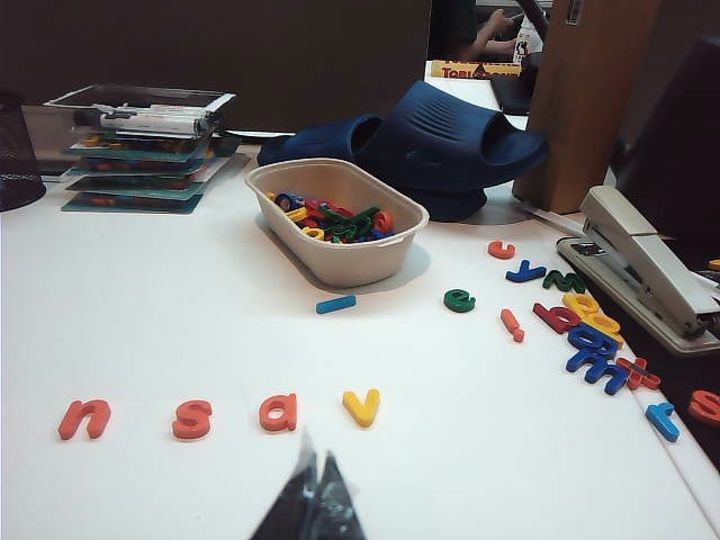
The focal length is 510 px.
In this image, is the stapler at (x=623, y=255) less than 87 cm from the tips of the fingers?
Answer: yes
